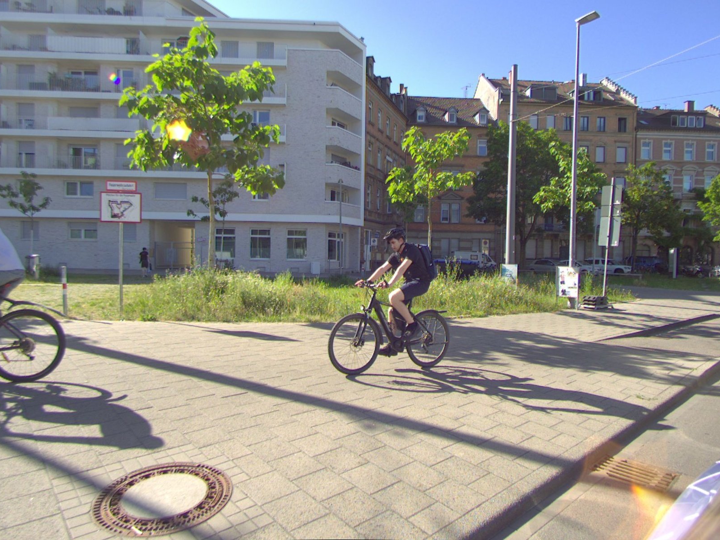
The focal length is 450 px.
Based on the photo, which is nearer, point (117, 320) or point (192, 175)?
point (117, 320)

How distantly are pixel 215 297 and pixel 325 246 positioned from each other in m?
25.1

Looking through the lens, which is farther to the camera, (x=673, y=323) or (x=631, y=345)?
(x=673, y=323)

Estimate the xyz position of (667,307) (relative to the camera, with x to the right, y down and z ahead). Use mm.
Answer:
(9918, 1157, 14820)

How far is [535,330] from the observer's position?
357 inches

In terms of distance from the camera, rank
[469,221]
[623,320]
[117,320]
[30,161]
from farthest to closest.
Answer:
[469,221]
[30,161]
[623,320]
[117,320]

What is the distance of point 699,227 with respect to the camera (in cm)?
5094

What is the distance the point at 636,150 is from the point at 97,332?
193 ft

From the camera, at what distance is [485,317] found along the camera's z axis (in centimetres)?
1047

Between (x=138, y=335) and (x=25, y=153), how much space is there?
3729 centimetres

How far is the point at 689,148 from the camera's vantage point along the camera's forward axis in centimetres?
5218

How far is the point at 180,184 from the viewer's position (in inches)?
1316

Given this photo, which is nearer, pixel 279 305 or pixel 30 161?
pixel 279 305

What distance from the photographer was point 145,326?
7606 mm

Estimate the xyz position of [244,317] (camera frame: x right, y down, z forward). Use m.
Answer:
(-2.38, 0.93, 9.06)

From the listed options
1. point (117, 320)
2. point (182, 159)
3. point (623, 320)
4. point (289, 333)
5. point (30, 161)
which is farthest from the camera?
point (30, 161)

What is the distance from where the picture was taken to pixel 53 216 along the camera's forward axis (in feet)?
107

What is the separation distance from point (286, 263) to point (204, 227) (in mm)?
6872

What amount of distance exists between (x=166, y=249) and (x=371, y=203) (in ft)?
57.9

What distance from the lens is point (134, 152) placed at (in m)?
9.75

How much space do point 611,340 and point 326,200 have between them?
27.2 meters

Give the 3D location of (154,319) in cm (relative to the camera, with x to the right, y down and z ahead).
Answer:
(-394, 90, 841)

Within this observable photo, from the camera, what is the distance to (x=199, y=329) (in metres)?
7.46
